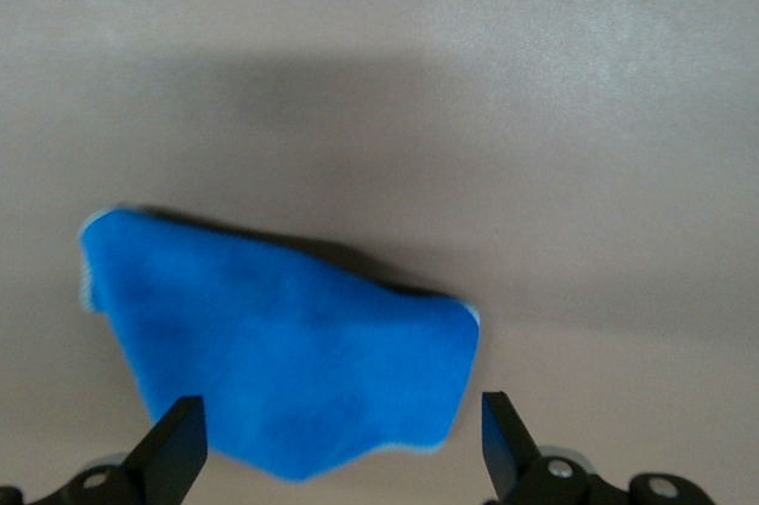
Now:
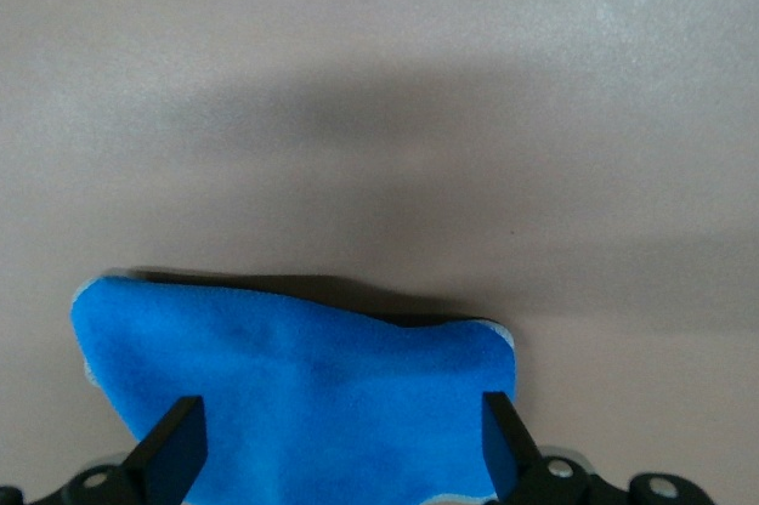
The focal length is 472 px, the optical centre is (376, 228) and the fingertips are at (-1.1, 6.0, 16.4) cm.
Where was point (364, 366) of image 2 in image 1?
[359, 323]
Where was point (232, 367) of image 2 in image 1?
[235, 309]
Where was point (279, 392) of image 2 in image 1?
[277, 336]
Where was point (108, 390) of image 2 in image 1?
[113, 314]
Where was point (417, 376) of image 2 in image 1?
[399, 339]
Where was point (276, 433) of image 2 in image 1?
[265, 373]
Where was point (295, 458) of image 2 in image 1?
[279, 396]
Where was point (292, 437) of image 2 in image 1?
[280, 377]
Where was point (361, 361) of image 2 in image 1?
[357, 318]
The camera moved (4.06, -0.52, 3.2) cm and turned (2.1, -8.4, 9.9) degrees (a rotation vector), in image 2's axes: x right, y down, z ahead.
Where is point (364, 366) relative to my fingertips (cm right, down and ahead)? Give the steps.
In image 1: (359, 323)
Lens distortion: small
Without the rotation = (359, 323) rotated by (-2.1, 8.4, -9.9) degrees = (447, 337)
Disparity in x = 447 - 364 = 83 px
Pixels from centre = 447 - 376 = 71 px
Depth = (focal length * move right - pixels from centre * move ahead) / disparity = (472 * 4.06 - 71 * 3.2) / 83 = (1916.32 - 227.2) / 83 = 1689.12 / 83 = 20.4 cm
Right of the camera = (x - centre x) * depth / focal length = (364 - 376) * 20.4 / 472 = -0.5 cm
Down from the camera = (y - centre y) * depth / focal length = (366 - 228) * 20.4 / 472 = 6.0 cm
Offset = (right, down, depth) - fingertips = (-0.5, 6.0, 20.4) - (-1.1, 6.0, 16.4) = (0.6, 0.0, 4.0) cm
If I closed now, would that point be between the fingertips? no
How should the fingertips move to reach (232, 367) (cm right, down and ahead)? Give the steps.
In image 1: (235, 309)
Lens distortion: small
Without the rotation = (235, 309) rotated by (-2.1, 8.4, -9.9) degrees = (324, 341)
Disparity in x = 324 - 232 = 92 px
Pixels from centre = 324 - 376 = -52 px
Depth = (focal length * move right - pixels from centre * move ahead) / disparity = (472 * 4.06 - (-52) * 3.2) / 92 = (1916.32 - (-166.4)) / 92 = 2082.72 / 92 = 22.6 cm
Right of the camera = (x - centre x) * depth / focal length = (232 - 376) * 22.6 / 472 = -6.9 cm
Down from the camera = (y - centre y) * depth / focal length = (367 - 228) * 22.6 / 472 = 6.7 cm
Offset = (right, down, depth) - fingertips = (-6.9, 6.7, 22.6) - (-1.1, 6.0, 16.4) = (-5.8, 0.7, 6.2) cm
If I closed now, would that point be between the fingertips? no
